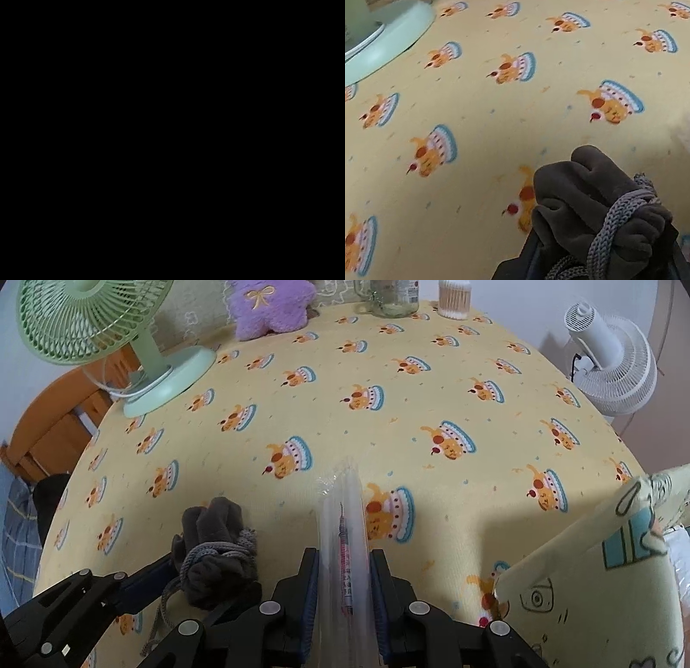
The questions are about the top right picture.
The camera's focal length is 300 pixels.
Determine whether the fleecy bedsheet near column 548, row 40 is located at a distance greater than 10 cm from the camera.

Yes

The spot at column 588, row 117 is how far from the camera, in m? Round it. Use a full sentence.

Measured from the camera, the spot at column 588, row 117 is 0.17 m away.

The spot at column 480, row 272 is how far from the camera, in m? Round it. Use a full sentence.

From the lens, the spot at column 480, row 272 is about 0.13 m away.

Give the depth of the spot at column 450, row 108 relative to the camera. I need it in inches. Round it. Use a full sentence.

Measured from the camera, the spot at column 450, row 108 is 8 in away.

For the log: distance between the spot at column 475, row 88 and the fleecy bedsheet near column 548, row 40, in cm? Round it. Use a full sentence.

A string stretched from the spot at column 475, row 88 to the fleecy bedsheet near column 548, row 40 would measure 8 cm.

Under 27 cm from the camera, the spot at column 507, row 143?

Yes

